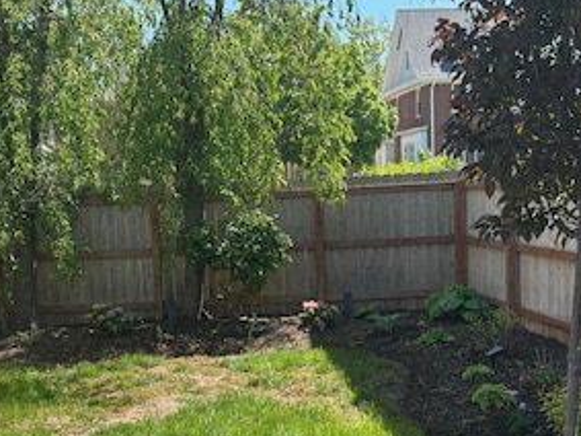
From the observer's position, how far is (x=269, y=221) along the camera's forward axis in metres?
12.1

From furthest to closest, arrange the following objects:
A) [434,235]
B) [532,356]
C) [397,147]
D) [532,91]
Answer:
[397,147]
[434,235]
[532,356]
[532,91]

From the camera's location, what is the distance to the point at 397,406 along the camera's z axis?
313 inches

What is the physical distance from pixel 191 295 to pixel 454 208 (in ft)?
13.3

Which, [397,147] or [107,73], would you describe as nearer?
[107,73]

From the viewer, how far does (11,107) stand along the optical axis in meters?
10.9

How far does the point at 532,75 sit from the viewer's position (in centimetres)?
390

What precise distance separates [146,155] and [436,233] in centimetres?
477

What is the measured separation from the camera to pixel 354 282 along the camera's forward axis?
1371 centimetres

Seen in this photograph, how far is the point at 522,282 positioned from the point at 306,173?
3.16m

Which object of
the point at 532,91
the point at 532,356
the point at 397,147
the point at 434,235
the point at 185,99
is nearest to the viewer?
the point at 532,91

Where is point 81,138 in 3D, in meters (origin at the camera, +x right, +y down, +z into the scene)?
(-2.60, -0.98, 11.43)

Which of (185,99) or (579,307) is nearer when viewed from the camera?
(579,307)

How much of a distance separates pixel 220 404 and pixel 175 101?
13.7 ft

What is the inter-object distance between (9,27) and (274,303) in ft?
17.4

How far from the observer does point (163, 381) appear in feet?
30.3

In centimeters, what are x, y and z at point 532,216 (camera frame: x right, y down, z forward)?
(106, 0, 419)

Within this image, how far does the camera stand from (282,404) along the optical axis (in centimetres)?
806

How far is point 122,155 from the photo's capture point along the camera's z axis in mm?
11302

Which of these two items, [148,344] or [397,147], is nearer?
[148,344]

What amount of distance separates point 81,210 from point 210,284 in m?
2.08

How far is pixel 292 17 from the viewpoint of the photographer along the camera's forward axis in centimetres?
1162

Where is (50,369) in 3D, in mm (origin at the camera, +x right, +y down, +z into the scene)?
(-2658, 1669, 10022)
